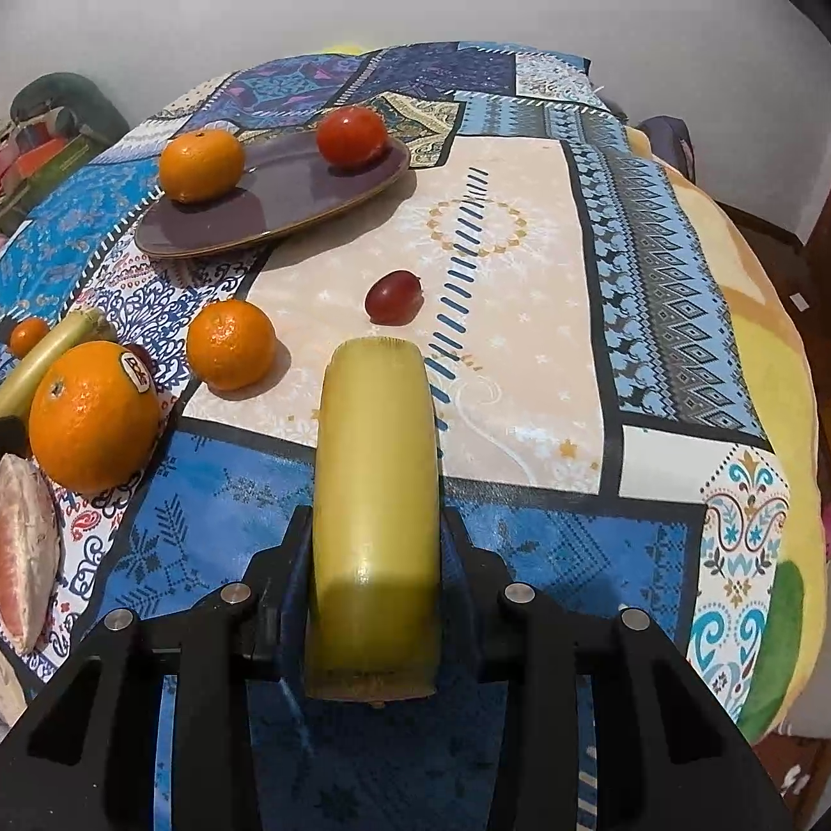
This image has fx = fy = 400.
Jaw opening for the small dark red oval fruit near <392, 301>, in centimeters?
2.5 cm
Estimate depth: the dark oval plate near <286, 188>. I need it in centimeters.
23.6 cm
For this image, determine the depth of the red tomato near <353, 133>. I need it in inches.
8.1 in
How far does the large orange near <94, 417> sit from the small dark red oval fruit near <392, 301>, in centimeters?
12.6 cm
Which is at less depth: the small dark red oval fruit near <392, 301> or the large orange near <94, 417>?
The large orange
